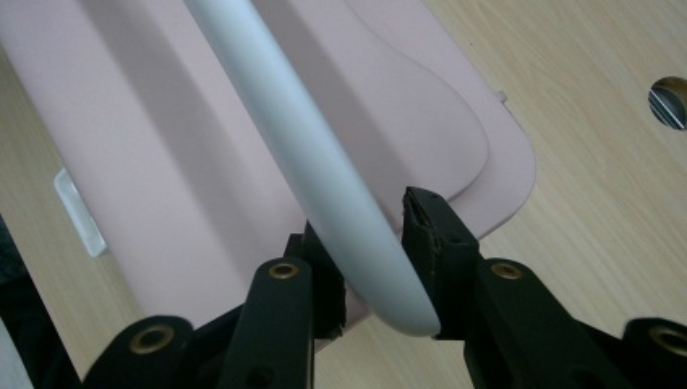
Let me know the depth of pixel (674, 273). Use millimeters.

271 millimeters.

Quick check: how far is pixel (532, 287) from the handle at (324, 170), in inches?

That's roughly 1.8 inches.

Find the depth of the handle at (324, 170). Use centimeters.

The camera is 6.7 centimeters from the handle at (324, 170).

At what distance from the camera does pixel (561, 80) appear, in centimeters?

Maybe 30.1 centimeters.

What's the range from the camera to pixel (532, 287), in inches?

Roughly 2.6 inches.

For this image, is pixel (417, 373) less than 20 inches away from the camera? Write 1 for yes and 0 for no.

1

